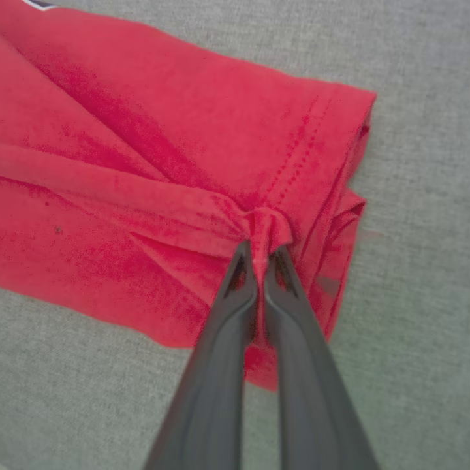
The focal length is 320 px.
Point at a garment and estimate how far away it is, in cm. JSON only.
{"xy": [74, 152], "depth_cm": 12.7}
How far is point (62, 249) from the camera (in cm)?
13.3
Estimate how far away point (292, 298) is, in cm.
7.8
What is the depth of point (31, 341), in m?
0.135
